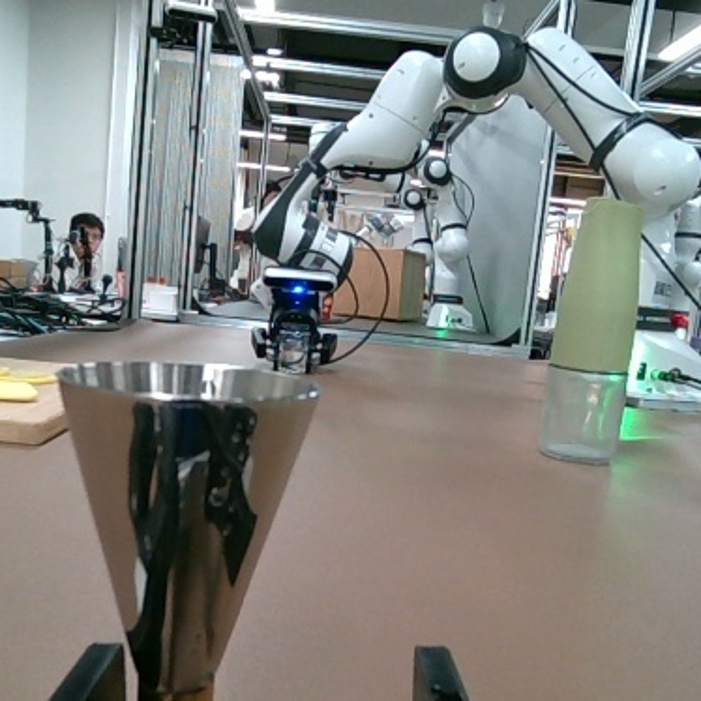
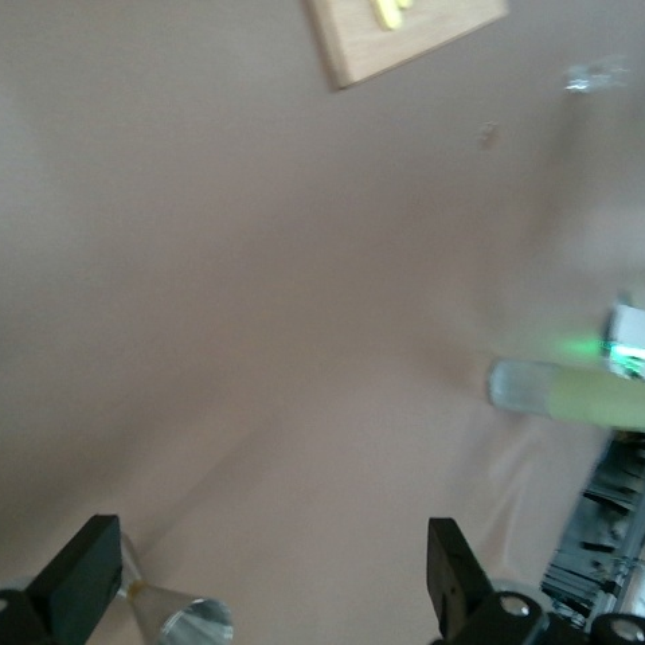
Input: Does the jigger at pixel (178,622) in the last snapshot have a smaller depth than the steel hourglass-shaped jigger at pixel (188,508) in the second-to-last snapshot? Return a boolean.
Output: False
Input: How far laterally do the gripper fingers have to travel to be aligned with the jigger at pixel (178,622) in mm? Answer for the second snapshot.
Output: Left: 61 millimeters
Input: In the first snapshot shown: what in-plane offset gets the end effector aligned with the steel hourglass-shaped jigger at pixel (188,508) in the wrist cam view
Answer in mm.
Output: Left: 10 millimeters and up: 49 millimeters
